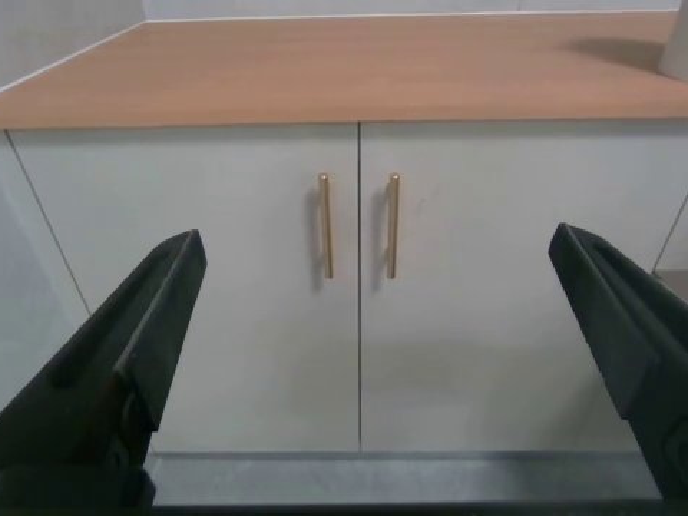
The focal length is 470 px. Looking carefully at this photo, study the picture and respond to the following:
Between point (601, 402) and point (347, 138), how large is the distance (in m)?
0.625

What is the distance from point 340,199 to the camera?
53.3 cm

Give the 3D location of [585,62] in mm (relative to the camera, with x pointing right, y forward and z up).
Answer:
(315, 597, 255)

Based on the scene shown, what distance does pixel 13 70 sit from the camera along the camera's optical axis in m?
0.548

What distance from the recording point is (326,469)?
0.941m

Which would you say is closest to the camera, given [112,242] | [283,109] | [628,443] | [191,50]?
[283,109]

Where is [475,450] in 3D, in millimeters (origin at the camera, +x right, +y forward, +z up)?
(274, 954, -403)

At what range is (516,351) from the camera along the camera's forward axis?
2.258 feet

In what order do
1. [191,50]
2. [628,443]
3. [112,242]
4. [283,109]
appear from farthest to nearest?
1. [628,443]
2. [191,50]
3. [112,242]
4. [283,109]

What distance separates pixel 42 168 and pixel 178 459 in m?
0.688

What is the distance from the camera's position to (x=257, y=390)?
754 mm

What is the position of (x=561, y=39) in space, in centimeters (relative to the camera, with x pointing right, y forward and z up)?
(33.6, 71.0, 33.9)

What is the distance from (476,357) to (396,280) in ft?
0.662

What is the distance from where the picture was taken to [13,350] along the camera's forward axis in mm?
546

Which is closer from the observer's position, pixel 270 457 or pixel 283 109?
pixel 283 109

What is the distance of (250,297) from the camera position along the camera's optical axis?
2.056ft

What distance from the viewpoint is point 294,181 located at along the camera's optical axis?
0.519 m

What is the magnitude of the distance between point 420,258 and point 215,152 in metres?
0.274

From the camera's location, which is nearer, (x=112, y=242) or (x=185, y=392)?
(x=112, y=242)

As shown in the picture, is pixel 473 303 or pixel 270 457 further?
pixel 270 457

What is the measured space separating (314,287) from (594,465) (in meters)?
0.741

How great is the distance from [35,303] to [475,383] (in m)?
0.640

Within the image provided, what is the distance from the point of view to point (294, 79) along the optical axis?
54.9cm
